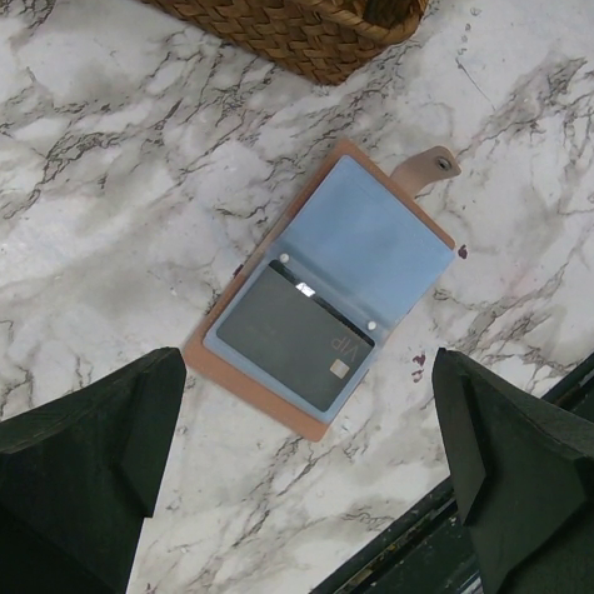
Robot, how far forward along the gripper's axis is the dark credit card from your fingertips in inches? -> 3.3
Is the card holder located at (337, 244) less than 4 inches away from the gripper tips or not? -> Nope.
The gripper needs to line up with the dark credit card; what side-to-side move does that take in inches? Use signs: + is right. -> -0.4
